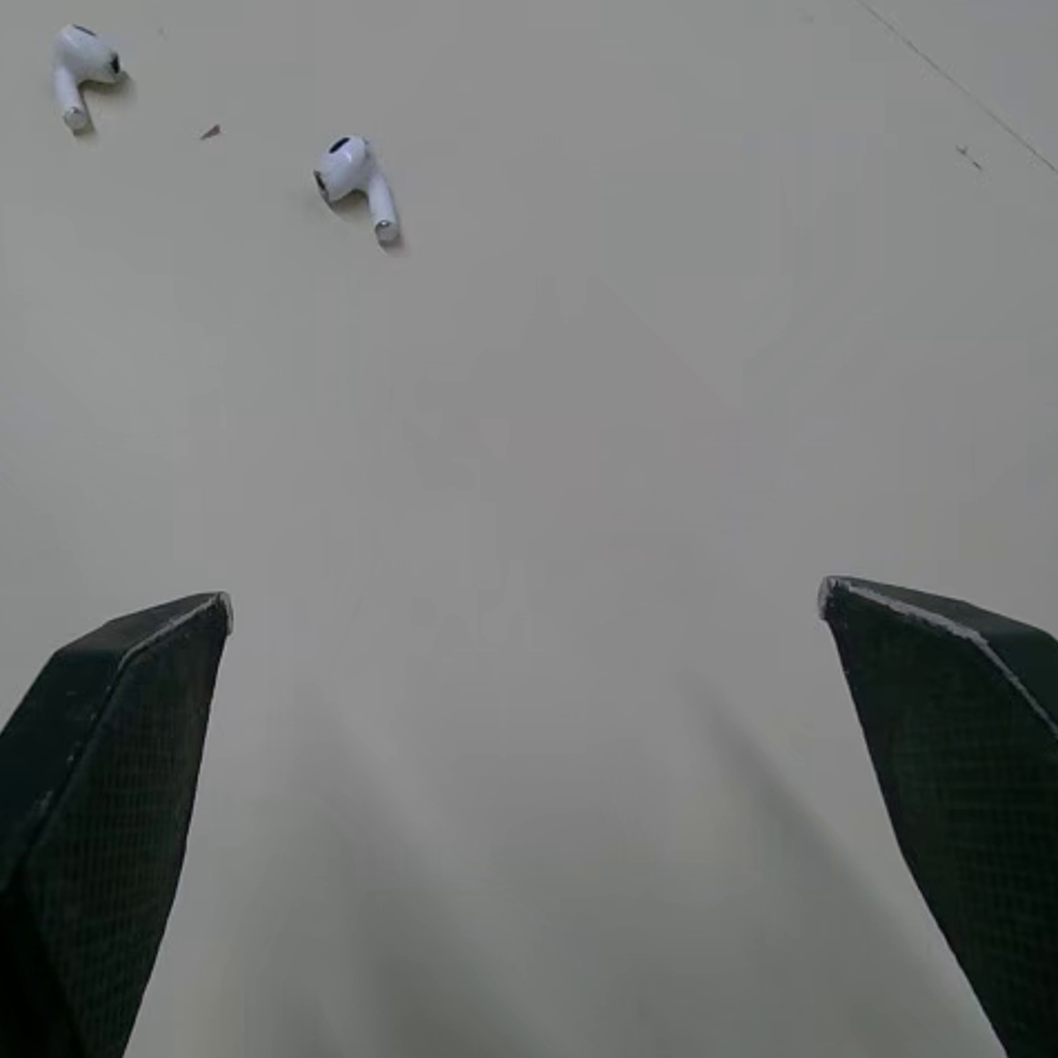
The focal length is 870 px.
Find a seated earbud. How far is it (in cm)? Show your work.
Pixel: (85, 58)
Opposite edges: (58, 102), (100, 40)
Apparent span = √((100 − 58)² + (102 − 40)²) = 75 px
Real span ≈ 2.0 cm
Depth = focal length × real span / apparent span = 870 × 2.0 / 75 = 23.2 cm
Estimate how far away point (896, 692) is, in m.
0.087
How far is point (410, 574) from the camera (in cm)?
17.2
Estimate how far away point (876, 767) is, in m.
0.092
